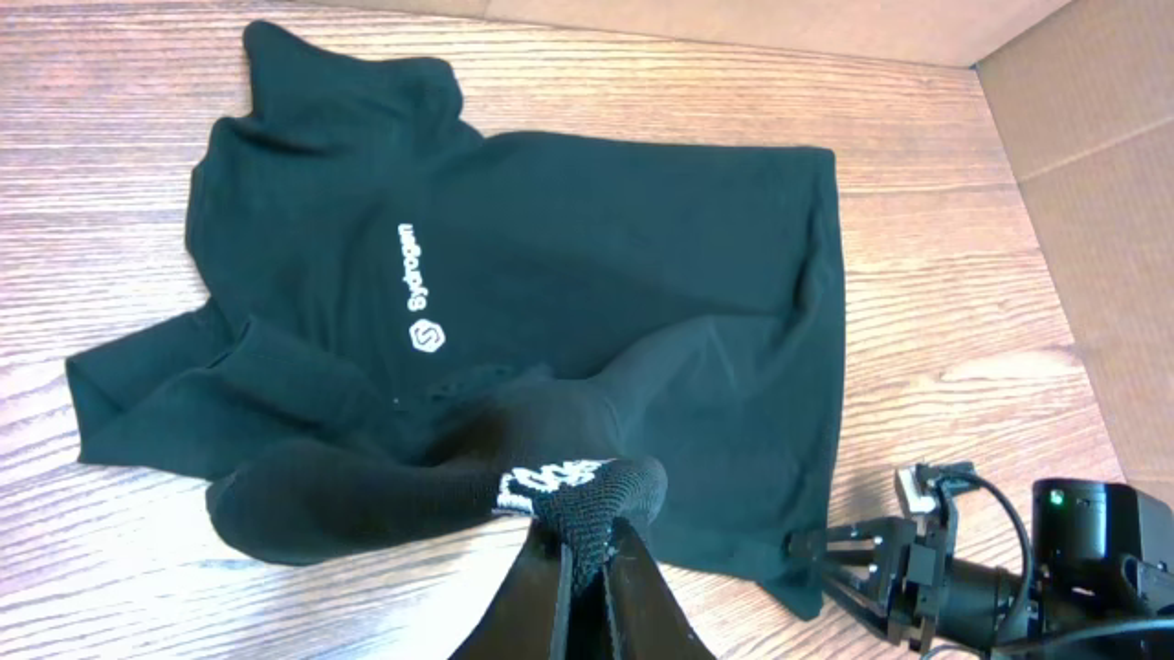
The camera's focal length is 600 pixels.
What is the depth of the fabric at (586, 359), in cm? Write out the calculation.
Physical size ≈ 50.5 cm
Opposite edges: (201, 278), (838, 413)
Size in pixels = sqrt((838 - 201)^2 + (413 - 278)^2) = 651 px
Depth = focal length * physical size / size in pixels = 600 * 50.5 / 651 = 46.5 cm
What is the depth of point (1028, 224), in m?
0.746
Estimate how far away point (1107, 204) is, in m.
0.679
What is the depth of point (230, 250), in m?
0.374
